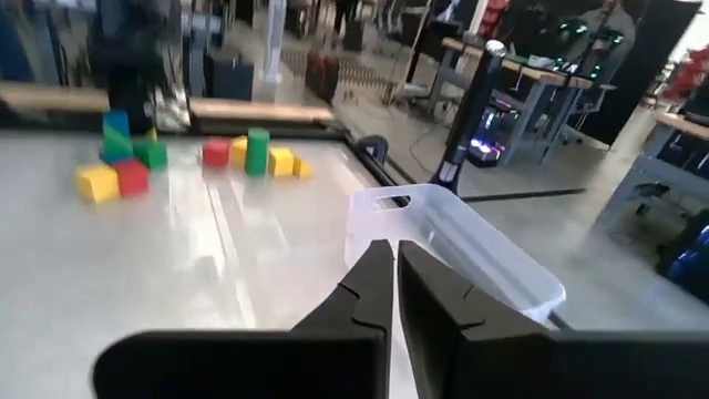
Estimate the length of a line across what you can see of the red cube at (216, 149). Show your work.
Actual span ~ 4.2 cm
Opposite edges: (216, 139), (216, 166)
Span in pixels = 166 - 139 = 27 px
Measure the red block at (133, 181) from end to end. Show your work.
Actual span ~ 4.4 cm
Opposite edges: (128, 159), (137, 193)
Span in pixels = sqrt((137 - 128)**2 + (193 - 159)**2) = 35 px
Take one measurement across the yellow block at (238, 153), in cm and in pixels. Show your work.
Actual span ~ 4.3 cm
Opposite edges: (238, 137), (238, 165)
Span in pixels = 165 - 137 = 28 px
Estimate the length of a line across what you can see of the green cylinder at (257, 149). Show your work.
Actual span ~ 6.7 cm
Opposite edges: (255, 174), (259, 128)
Span in pixels = sqrt((259 - 255)**2 + (174 - 128)**2) = 46 px
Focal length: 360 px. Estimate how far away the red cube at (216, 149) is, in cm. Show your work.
Distance = focal length * actual span / span in pixels = 360 * 4.2 / 27 = 56.0 cm
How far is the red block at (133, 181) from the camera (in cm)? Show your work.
Distance = focal length * actual span / span in pixels = 360 * 4.4 / 35 = 45.3 cm
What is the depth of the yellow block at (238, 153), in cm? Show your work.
Distance = focal length * actual span / span in pixels = 360 * 4.3 / 28 = 55.3 cm
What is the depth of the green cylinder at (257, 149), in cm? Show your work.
Distance = focal length * actual span / span in pixels = 360 * 6.7 / 46 = 52.4 cm
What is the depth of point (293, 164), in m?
0.567
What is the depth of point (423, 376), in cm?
7.7
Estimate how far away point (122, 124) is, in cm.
48.5
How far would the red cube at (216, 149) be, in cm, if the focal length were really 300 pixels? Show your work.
Distance = focal length * actual span / span in pixels = 300 * 4.2 / 27 = 46.7 cm
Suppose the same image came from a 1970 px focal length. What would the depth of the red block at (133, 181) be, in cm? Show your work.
Distance = focal length * actual span / span in pixels = 1970 * 4.4 / 35 = 247.7 cm
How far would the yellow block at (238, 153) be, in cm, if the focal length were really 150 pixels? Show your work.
Distance = focal length * actual span / span in pixels = 150 * 4.3 / 28 = 23.0 cm
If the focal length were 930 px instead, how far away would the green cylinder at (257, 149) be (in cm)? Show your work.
Distance = focal length * actual span / span in pixels = 930 * 6.7 / 46 = 135.5 cm
